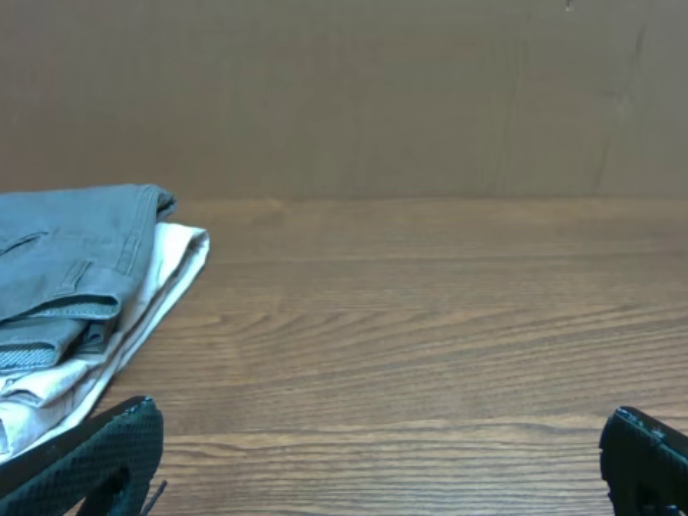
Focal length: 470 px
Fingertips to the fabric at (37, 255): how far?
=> 0.33 metres
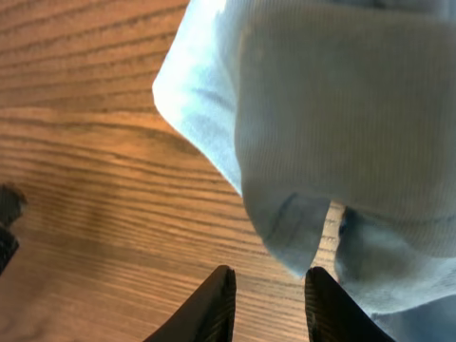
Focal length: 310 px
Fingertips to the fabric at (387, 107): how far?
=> 0.06 metres
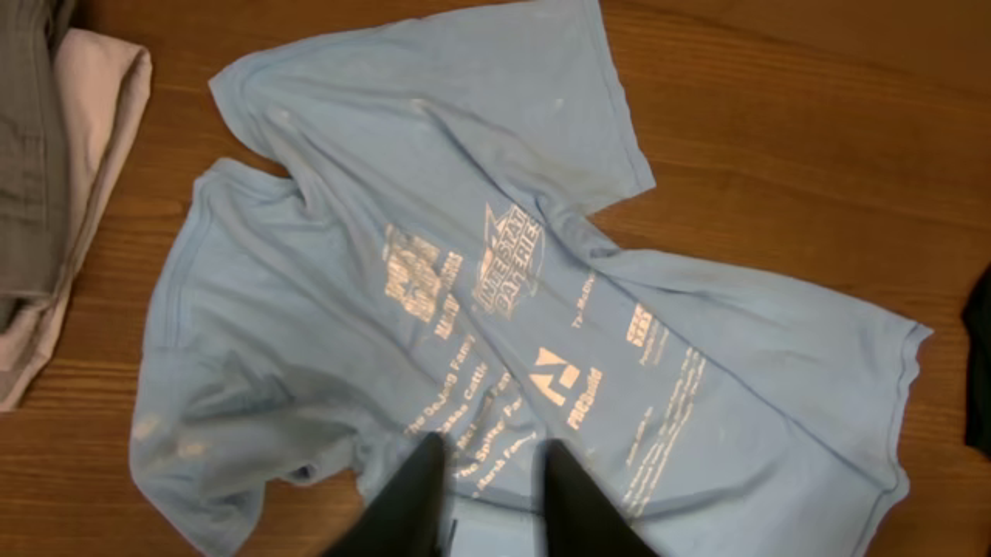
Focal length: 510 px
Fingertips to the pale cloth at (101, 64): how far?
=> 0.41 metres
